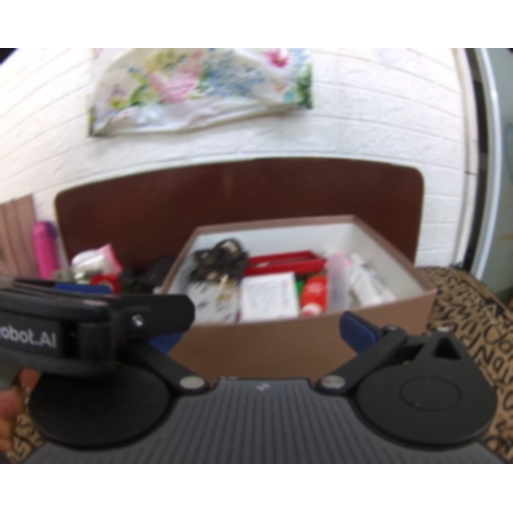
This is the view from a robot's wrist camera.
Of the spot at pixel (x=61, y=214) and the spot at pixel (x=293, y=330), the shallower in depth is the spot at pixel (x=293, y=330).
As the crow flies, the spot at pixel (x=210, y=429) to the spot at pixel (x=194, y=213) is 43.3 cm.
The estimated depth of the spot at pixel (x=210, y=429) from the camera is 4.0 cm.
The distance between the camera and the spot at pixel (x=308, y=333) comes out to 20.7 cm.
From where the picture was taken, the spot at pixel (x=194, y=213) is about 44.0 cm away.
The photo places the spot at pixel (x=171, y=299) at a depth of 10.7 cm.
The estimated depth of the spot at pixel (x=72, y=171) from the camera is 40.3 cm.
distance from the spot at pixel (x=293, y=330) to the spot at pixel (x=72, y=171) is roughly 57.7 cm
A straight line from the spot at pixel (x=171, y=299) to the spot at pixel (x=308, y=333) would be 14.0 cm long.
